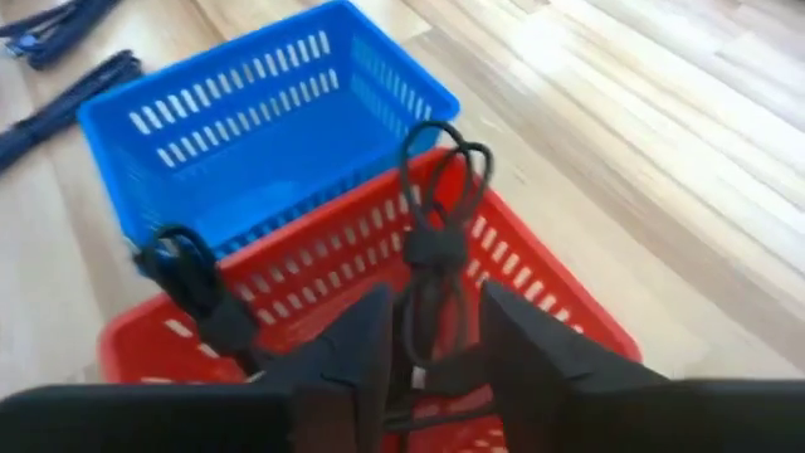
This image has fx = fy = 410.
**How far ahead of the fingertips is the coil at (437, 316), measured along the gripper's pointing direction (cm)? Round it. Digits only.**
3

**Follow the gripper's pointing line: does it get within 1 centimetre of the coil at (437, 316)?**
No.

